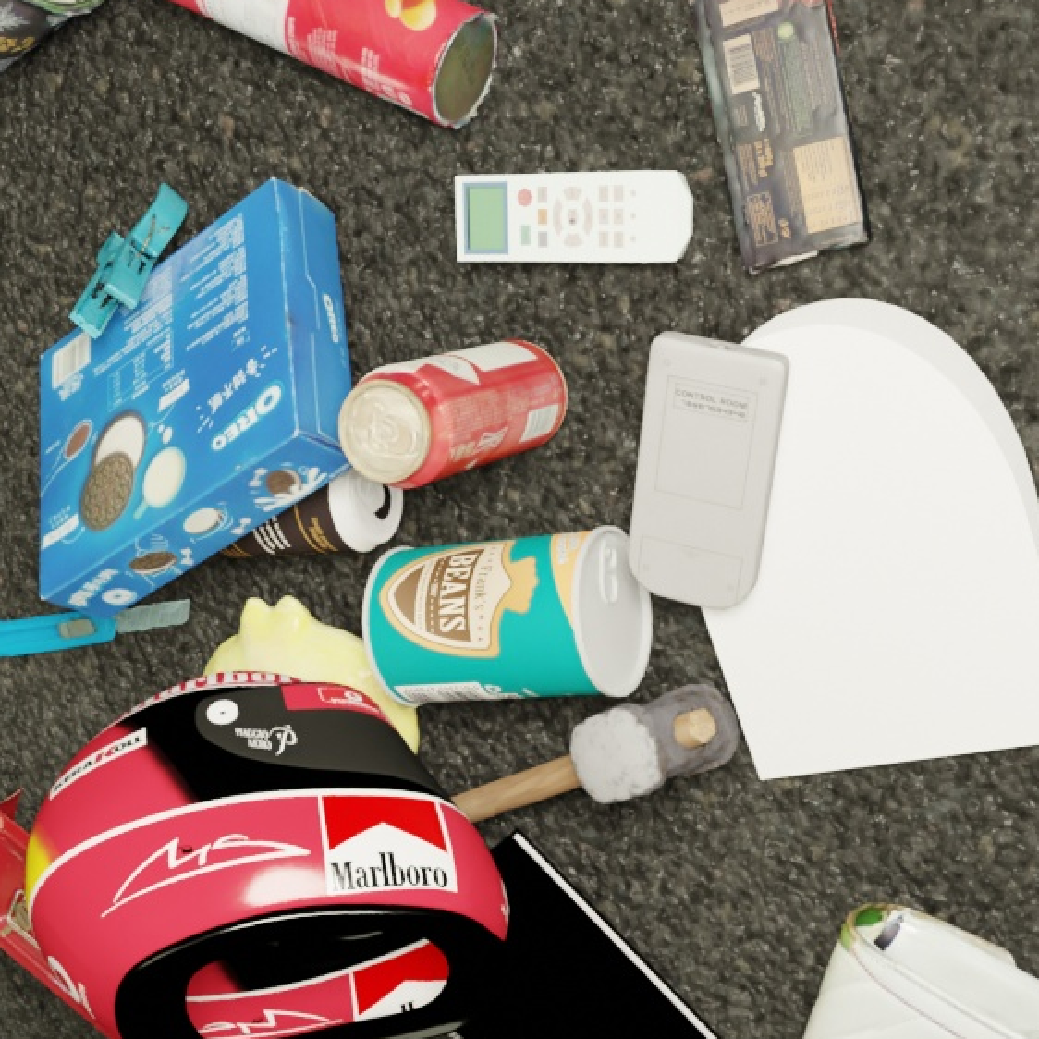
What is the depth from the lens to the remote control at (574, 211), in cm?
98.0
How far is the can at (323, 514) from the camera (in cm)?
108.9
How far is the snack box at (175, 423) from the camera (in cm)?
106.2
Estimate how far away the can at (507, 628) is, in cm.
101.8
